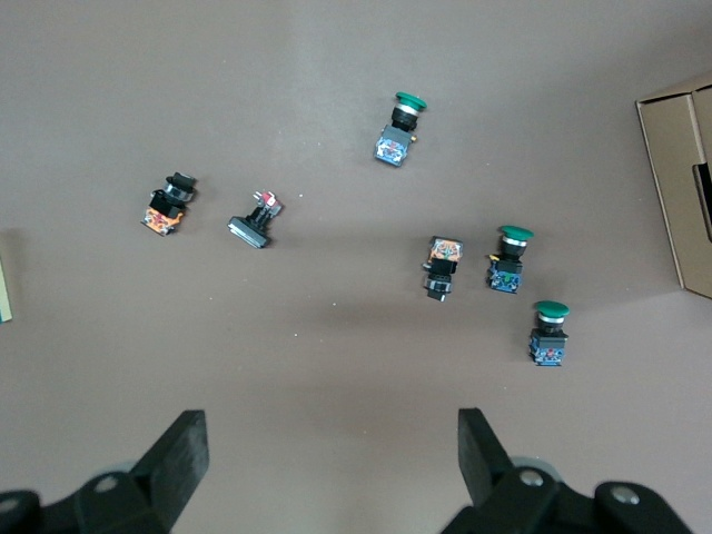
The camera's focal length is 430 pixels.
Prompt: Which is nearer to us in this shot, the spot at pixel (251, 468) or the spot at pixel (642, 213)? Answer in a sentence.
Response: That's the spot at pixel (642, 213).

Prompt: Would you say the spot at pixel (406, 414) or the spot at pixel (205, 45) is farther from the camera? Answer in a sentence.
Response: The spot at pixel (406, 414) lies farther out.

Prompt: If I'm looking through this camera, how far away is the spot at pixel (371, 339), in centimeters? Answer in a sentence.
Response: It's roughly 57.3 centimetres from the lens.

Prompt: Find the distance between the spot at pixel (441, 248) and the camera. In centimeters, please. Tell me briefly.
Response: 51.9 centimetres or so.

Prompt: What distance separates the spot at pixel (586, 375) from the camera, in centimeters? Tell me briefly.
Response: 57.2 centimetres.

Prompt: Estimate the true distance between the spot at pixel (406, 414) and the spot at pixel (205, 45). In centimeters, please. Tell me briefly.
Response: Somewhere around 53.4 centimetres.

